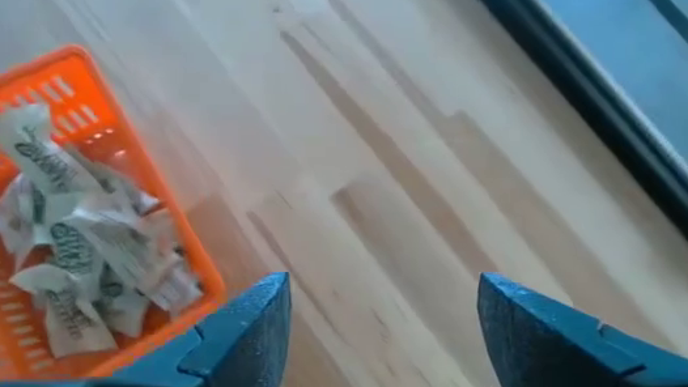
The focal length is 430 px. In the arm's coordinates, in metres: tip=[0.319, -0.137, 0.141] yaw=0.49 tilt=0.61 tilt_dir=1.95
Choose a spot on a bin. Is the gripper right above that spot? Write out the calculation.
Bin: pixel (15, 90)
Where the gripper would land: (345, 308)
Gap right in the image ~ -0.171 m
Gap up in the image ~ 0.104 m
Image right, in the arm's axes = (cos(yaw), sin(yaw)) = (cos(0.49), sin(0.49)) = (0.882, 0.471)
Image up, in the arm's axes = (-sin(yaw), cos(yaw)) = (-0.471, 0.882)
Move = gap right * image right + gap up * image up = -0.171 * (0.882, 0.471) + 0.104 * (-0.471, 0.882) = (-0.200, 0.011) m
New position = tip + move = (0.319, -0.137) + (-0.200, 0.011) = (0.119, -0.126) m
Length of the move = sqrt((-0.200)**2 + 0.011**2) = 0.200 m
Lined up (within 0.02 m)? 0.200 >= 0.02, so no
